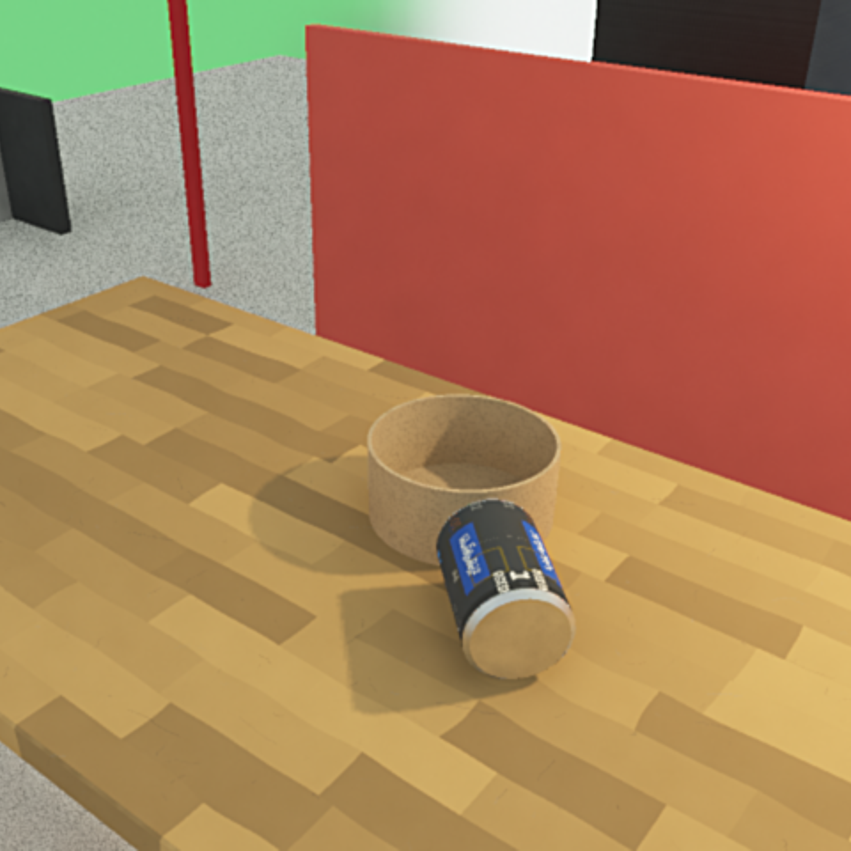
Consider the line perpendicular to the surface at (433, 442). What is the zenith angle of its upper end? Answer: 89 deg
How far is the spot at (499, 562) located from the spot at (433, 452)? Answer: 24cm
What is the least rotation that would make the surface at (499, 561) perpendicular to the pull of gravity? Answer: 13 deg
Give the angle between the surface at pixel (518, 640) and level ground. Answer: 90 deg
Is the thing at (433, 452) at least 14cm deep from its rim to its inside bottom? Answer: nope
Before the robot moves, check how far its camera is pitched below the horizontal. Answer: 30 deg
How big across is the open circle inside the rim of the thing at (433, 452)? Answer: 15cm
